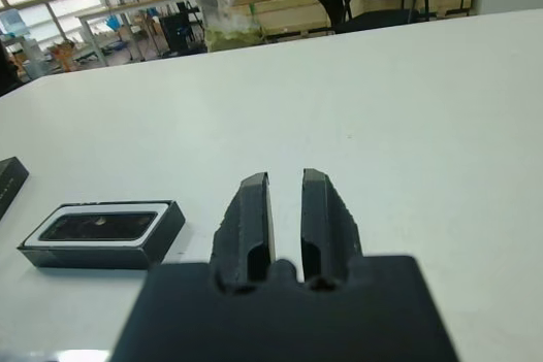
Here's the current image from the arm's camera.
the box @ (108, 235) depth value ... 21.1 centimeters.
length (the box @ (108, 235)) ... 11.1 centimeters.
